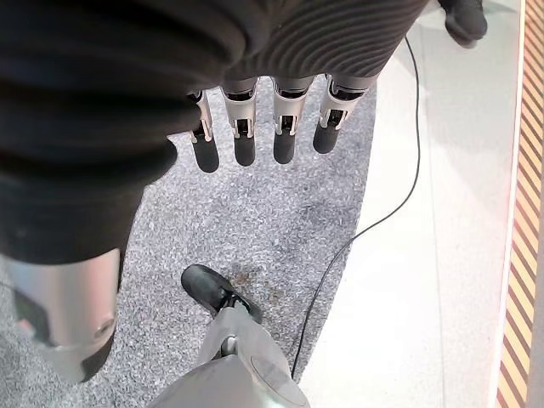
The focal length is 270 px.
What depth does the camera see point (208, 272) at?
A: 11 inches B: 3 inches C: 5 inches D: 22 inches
D
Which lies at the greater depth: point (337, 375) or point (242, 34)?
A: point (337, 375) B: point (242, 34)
A
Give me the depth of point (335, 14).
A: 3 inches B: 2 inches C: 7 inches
A
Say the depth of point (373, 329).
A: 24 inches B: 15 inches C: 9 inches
A
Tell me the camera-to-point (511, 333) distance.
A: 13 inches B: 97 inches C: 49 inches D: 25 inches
D
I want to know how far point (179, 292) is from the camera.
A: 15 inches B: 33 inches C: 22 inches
C
